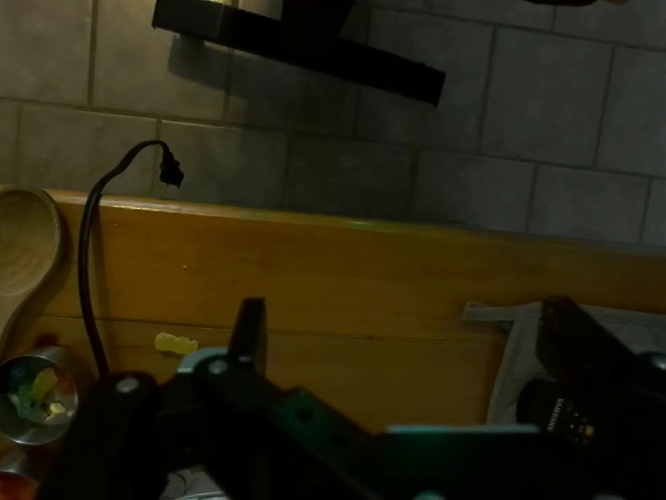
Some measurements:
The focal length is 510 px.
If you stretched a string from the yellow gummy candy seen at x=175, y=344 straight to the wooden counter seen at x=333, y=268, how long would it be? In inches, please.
Roughly 4.9 inches.

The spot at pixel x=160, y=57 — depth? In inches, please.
Roughly 43.3 inches.

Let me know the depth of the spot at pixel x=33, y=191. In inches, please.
Roughly 12.7 inches.

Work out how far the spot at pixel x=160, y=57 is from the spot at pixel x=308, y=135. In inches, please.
Roughly 14.3 inches.

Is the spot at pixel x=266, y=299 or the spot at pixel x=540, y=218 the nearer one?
The spot at pixel x=266, y=299.

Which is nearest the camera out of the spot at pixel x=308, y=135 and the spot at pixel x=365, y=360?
The spot at pixel x=365, y=360.

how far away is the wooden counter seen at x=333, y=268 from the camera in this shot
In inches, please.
Roughly 14.4 inches.

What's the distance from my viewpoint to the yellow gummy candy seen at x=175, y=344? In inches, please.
Roughly 14.0 inches.

